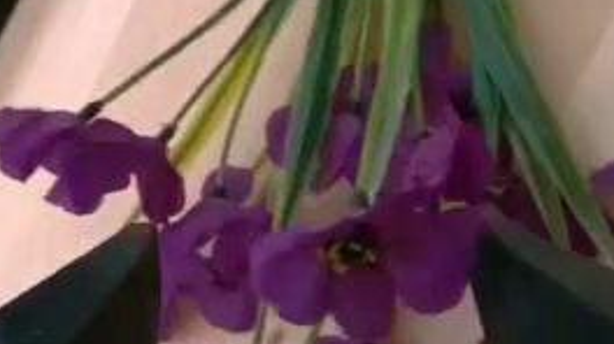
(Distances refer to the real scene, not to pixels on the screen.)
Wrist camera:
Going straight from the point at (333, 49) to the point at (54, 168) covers 3 in.
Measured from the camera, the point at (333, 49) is 7 in away.
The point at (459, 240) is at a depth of 6 in.
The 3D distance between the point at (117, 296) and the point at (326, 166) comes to 4 in.
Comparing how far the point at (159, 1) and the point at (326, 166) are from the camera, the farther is the point at (159, 1).
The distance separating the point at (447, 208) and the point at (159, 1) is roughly 5 in.
